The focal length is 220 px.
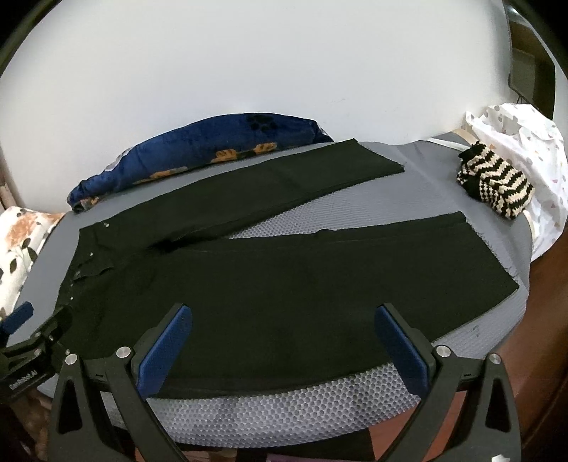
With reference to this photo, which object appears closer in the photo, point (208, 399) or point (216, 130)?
point (208, 399)

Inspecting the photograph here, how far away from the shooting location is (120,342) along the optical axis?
206mm

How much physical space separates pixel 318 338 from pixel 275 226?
0.205m

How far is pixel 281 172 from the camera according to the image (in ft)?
1.579

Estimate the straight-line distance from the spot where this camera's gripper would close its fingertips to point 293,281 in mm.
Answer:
137

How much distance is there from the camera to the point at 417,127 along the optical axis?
0.667 metres

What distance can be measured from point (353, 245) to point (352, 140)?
0.464 metres

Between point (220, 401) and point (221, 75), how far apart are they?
702 mm

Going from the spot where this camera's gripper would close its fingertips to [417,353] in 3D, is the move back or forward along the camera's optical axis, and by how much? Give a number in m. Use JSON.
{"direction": "back", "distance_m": 0.065}

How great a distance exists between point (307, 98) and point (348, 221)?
442 mm

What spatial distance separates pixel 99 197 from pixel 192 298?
0.605m

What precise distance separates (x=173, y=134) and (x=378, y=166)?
55.5cm

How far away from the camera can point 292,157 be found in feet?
1.775

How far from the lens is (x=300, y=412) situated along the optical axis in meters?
0.153

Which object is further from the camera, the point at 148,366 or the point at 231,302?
the point at 231,302

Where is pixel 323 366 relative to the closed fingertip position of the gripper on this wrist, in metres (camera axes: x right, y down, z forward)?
(0.040, 0.093, 0.058)

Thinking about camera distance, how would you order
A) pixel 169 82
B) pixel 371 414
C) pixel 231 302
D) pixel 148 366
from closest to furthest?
1. pixel 148 366
2. pixel 371 414
3. pixel 231 302
4. pixel 169 82

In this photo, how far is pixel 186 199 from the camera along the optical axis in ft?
1.390

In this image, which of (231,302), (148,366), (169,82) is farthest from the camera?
(169,82)

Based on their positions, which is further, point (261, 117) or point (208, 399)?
point (261, 117)

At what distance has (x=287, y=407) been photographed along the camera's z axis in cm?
15.8

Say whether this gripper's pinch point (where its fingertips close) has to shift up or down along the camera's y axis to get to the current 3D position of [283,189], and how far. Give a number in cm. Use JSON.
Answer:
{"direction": "up", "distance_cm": 13.1}

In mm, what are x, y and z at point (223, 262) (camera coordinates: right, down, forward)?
(-82, 35, 292)

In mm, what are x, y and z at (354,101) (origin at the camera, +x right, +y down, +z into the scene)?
(235, -438, 584)

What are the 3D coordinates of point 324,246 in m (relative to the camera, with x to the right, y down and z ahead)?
(0.058, 0.014, 0.300)

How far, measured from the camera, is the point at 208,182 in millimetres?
472

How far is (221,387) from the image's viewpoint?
0.171 metres
